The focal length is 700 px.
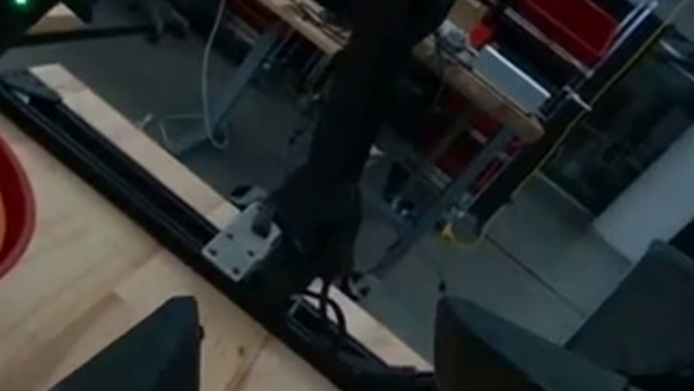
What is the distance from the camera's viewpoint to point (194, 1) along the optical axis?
388.8 cm

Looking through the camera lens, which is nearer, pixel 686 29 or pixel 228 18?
pixel 228 18

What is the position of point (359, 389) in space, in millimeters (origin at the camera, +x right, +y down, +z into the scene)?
(12, 204, 730)

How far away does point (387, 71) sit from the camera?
0.577m

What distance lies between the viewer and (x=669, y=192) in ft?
18.399

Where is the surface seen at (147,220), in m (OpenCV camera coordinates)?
(-0.214, 0.026, 0.724)

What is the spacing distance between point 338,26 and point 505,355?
328.5 cm

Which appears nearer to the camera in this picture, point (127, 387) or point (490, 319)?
point (127, 387)

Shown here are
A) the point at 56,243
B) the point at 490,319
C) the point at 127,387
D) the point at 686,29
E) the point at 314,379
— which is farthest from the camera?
the point at 686,29

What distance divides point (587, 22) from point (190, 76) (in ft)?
8.542

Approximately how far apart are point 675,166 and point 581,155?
67.3 centimetres

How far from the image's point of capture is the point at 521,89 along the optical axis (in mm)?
2988

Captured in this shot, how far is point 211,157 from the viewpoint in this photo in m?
3.119

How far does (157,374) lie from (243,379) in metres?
0.582

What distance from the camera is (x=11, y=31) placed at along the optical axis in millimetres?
361

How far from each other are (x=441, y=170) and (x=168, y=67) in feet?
5.004

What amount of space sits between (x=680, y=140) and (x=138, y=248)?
554.1 cm

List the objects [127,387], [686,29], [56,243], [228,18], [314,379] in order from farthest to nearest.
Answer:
[686,29]
[228,18]
[314,379]
[56,243]
[127,387]

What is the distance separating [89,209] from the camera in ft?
2.231

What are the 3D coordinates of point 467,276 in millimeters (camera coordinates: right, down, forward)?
(609, 419, 3690)

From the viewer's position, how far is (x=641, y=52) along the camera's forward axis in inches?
207.66

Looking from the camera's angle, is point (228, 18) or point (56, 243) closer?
point (56, 243)

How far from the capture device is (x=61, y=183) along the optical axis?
0.686 m
